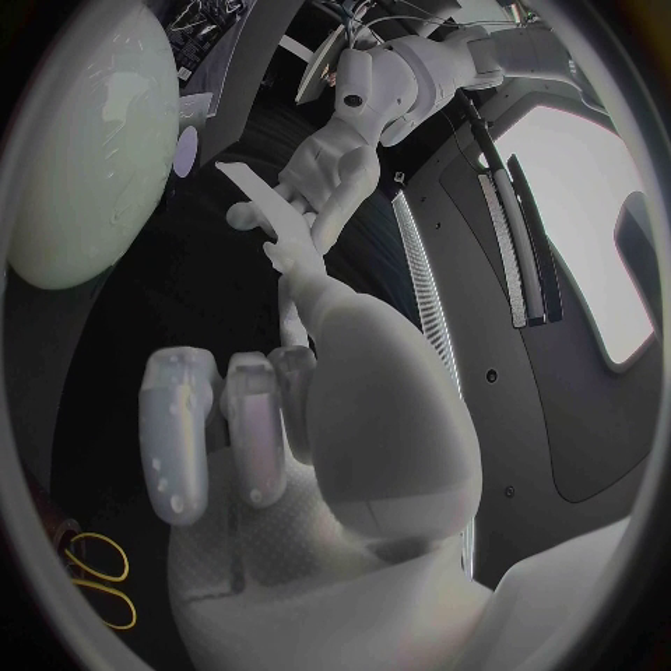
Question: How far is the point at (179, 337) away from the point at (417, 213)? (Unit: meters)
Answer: 2.603m

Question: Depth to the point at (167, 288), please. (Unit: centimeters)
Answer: 48.5cm

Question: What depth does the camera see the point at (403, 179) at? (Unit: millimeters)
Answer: 2396mm

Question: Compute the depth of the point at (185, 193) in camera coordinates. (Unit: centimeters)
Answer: 61.9cm

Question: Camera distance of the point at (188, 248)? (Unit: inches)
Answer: 22.6in

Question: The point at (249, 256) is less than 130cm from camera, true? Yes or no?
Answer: yes

